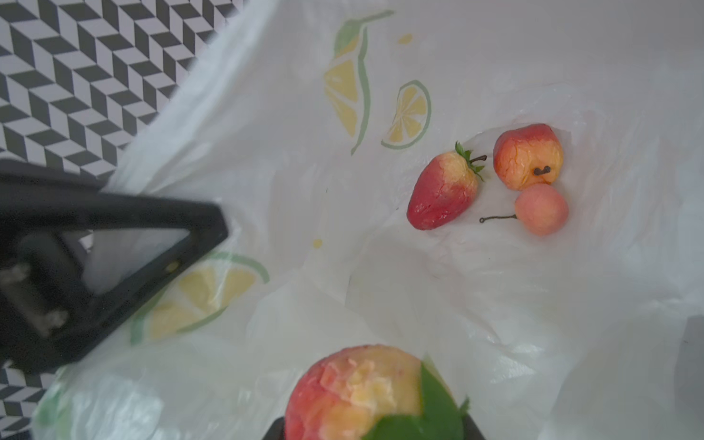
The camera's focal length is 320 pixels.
Q: Which sits in front relative to the camera, pixel (209, 222) or pixel (561, 268)? Format: JSON
A: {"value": "pixel (209, 222)"}
Q: Depth ordering question: pixel (81, 164) in front of pixel (528, 244) relative to the camera? Format: JSON
A: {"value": false}
Q: Camera distance of pixel (34, 369) in cm? Format: JSON
A: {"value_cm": 10.8}
Q: Let me know whether pixel (47, 133) is farther from the camera than 30 cm. Format: JSON
A: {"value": true}
Q: Distance of pixel (635, 290) from the lens in cm? Format: JSON
A: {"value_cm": 21.6}
Q: Between pixel (209, 222) and pixel (528, 244), how far is it in cm? Format: JSON
A: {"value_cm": 24.7}
